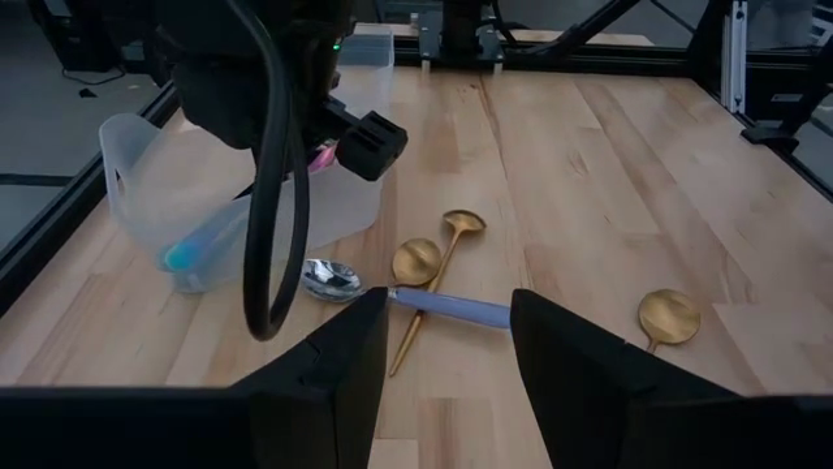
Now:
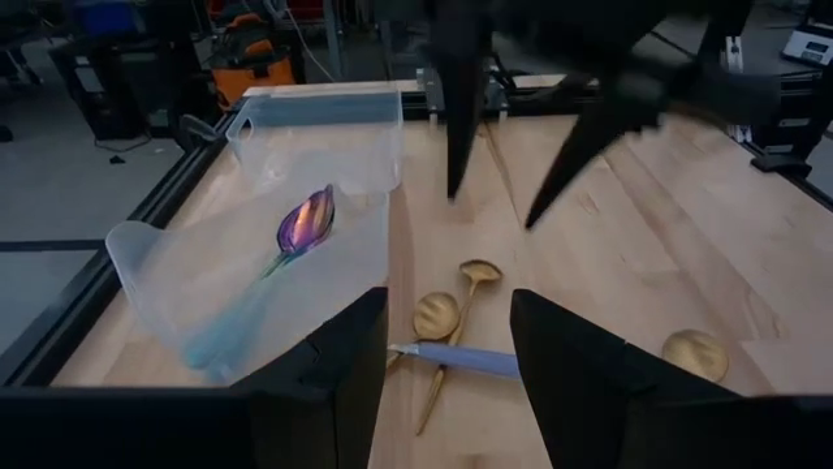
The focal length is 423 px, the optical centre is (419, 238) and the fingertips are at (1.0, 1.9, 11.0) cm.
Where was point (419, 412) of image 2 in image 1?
[394, 354]
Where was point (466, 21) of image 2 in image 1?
out of view
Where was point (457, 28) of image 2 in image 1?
out of view
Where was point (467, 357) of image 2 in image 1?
[446, 304]
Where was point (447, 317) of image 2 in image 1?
[427, 264]
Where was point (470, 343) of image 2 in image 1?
[449, 290]
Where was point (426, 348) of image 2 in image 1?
[404, 293]
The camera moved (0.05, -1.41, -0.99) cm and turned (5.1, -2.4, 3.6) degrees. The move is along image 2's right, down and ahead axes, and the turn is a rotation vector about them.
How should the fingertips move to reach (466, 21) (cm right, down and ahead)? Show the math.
Same point in image 1: out of view, so can't triangulate
Estimated depth ≈ 18.9 cm
Right of the camera = (x − centre x) × depth / focal length = (466 − 419) × 18.9 / 423 = 2.1 cm
Down from the camera = (y − centre y) × depth / focal length = (21 − 238) × 18.9 / 423 = -9.7 cm
From the fingertips = (right, down, depth) − fingertips = (2.1, -9.7, 18.9) − (1.0, 1.9, 11.0) = (1.1, -11.6, 7.9) cm
Between the fingers? no
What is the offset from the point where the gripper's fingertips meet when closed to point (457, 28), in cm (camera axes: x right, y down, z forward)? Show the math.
Same point in image 1: out of view, so can't triangulate
Estimated depth ≈ 19.1 cm
Right of the camera = (x − centre x) × depth / focal length = (457 − 419) × 19.1 / 423 = 1.7 cm
Down from the camera = (y − centre y) × depth / focal length = (28 − 238) × 19.1 / 423 = -9.5 cm
From the fingertips = (right, down, depth) − fingertips = (1.7, -9.5, 19.1) − (1.0, 1.9, 11.0) = (0.7, -11.4, 8.1) cm
Between the fingers? no
